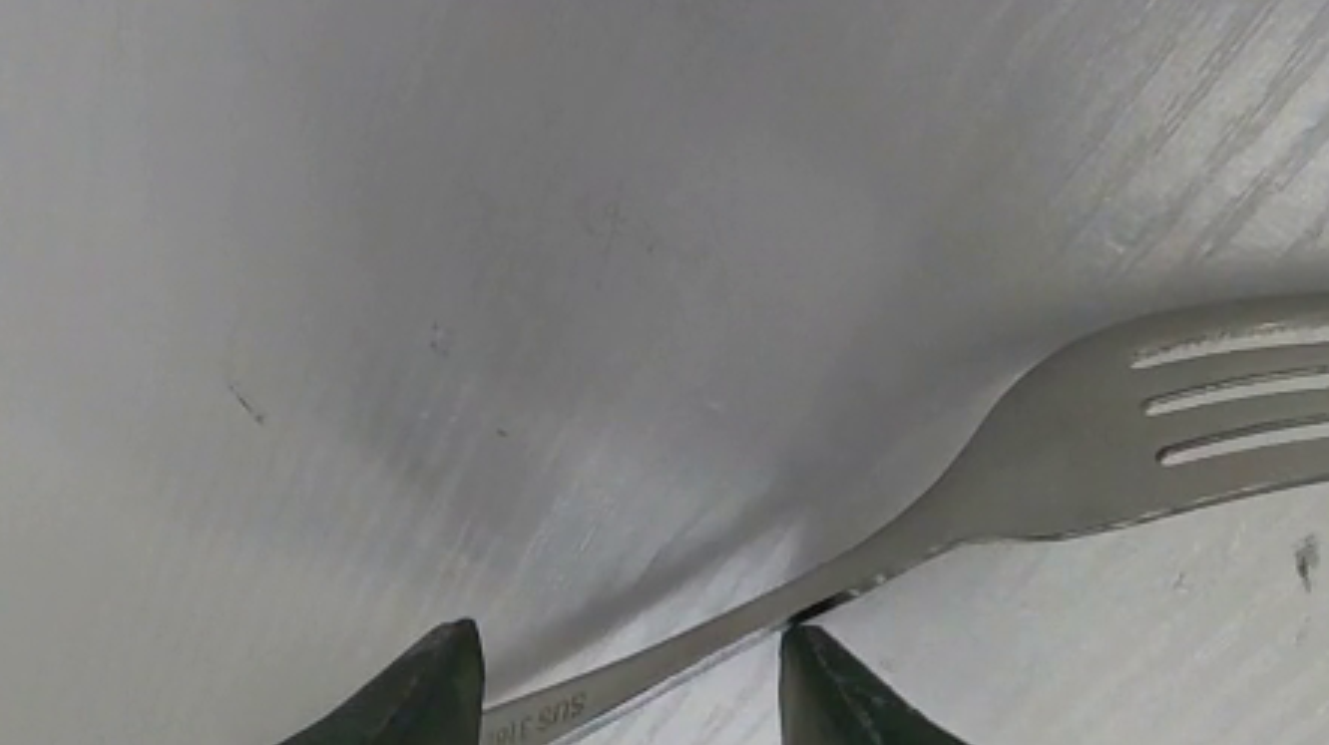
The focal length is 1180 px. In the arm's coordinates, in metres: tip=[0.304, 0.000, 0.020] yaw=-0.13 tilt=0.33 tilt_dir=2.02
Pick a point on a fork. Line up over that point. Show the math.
Fork: at (1159, 417)
Going straight down, the gripper lands at: (636, 600)
Gap right in the image ≈ 0.058 m
Gap up in the image ≈ 0.035 m
Image right, in the arm's axes = (cos(yaw), sin(yaw)) = (cos(-0.13), sin(-0.13)) = (0.992, -0.130)
Image up, in the arm's axes = (-sin(yaw), cos(yaw)) = (0.130, 0.992)
Move = gap right * image right + gap up * image up = 0.058 * (0.992, -0.130) + 0.035 * (0.130, 0.992) = (0.062, 0.027) m
New position = tip + move = (0.304, 0.000) + (0.062, 0.027) = (0.366, 0.027) m
Distance to move = sqrt(0.062^2 + 0.027^2) = 0.068 m
Lined up before moving (within 0.02 m)? 0.068 >= 0.02, so no
